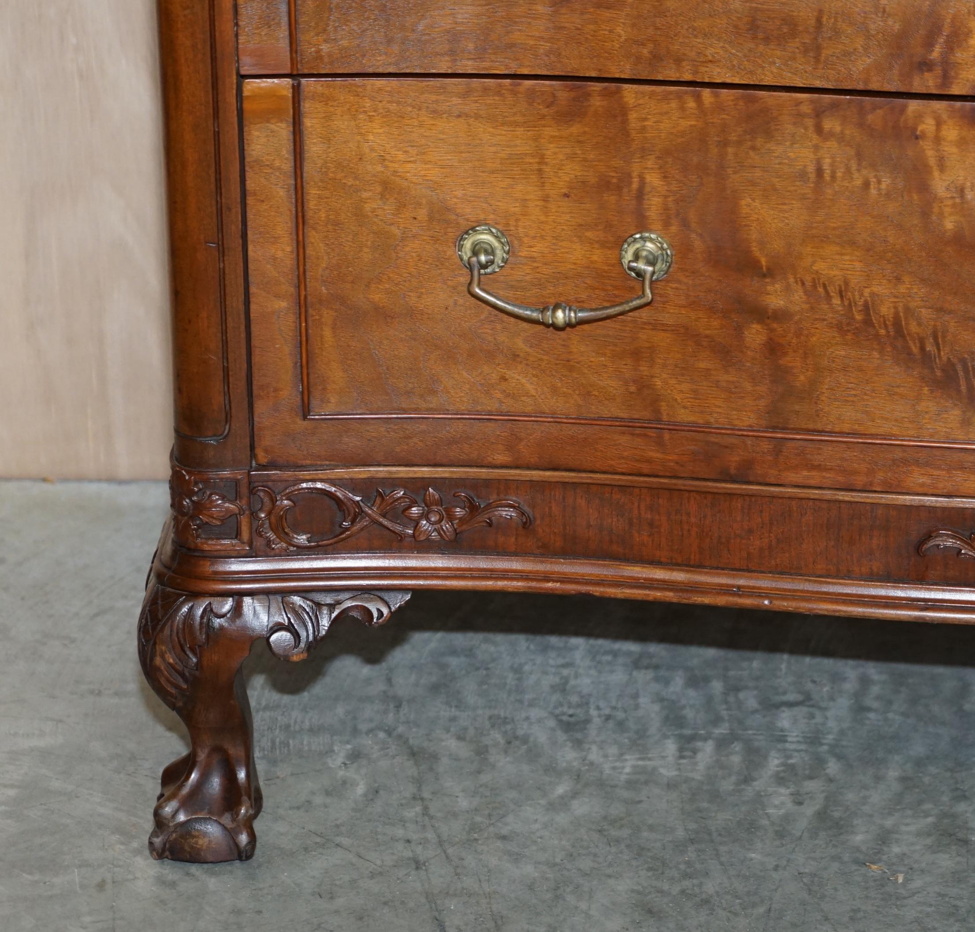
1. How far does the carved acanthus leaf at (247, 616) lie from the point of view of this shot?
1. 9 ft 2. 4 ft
2.
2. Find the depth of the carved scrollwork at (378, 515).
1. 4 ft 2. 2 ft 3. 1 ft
1.
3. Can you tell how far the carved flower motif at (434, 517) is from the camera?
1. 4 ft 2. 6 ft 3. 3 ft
1.
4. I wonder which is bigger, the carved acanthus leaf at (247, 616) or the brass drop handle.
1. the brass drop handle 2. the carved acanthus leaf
2.
